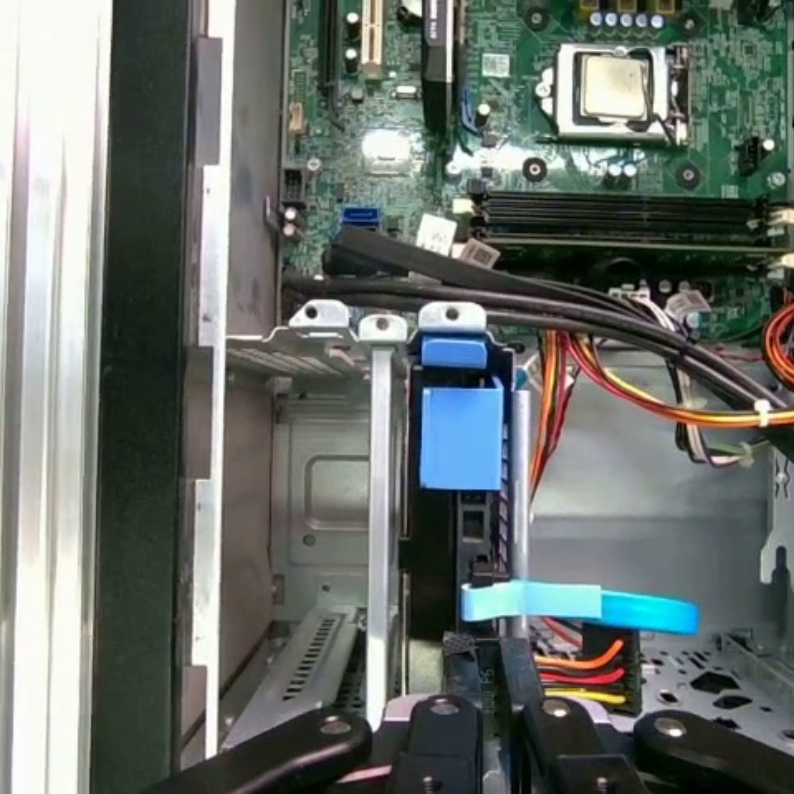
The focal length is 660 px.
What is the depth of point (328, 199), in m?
0.310
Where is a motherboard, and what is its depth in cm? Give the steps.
Location: (589, 141)
Opposite edges: (285, 168), (788, 168)
Apparent size = 788 - 285 = 503 px
Real size ≈ 24.4 cm
Distance = focal length * real size / apparent size = 660 * 24.4 / 503 = 32.0 cm
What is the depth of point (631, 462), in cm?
32.8
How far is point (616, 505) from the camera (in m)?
0.327
